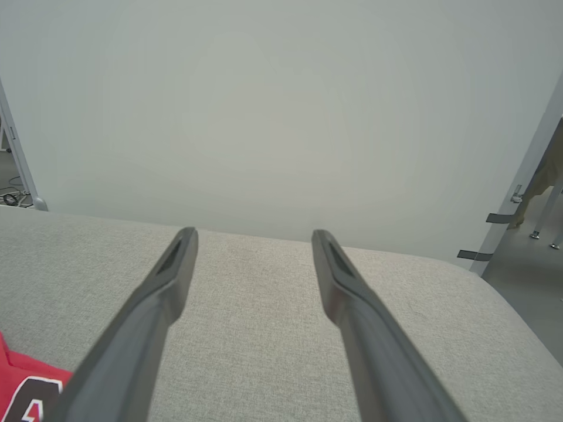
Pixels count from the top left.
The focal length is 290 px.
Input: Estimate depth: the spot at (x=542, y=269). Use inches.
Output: about 51.4 inches
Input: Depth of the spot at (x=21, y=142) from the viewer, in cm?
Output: about 70.4 centimetres
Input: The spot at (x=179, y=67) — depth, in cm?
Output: about 55.9 centimetres
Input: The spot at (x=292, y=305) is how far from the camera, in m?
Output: about 0.355 metres
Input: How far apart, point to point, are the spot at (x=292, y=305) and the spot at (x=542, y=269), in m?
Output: about 1.444 metres
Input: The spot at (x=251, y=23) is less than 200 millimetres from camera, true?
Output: no
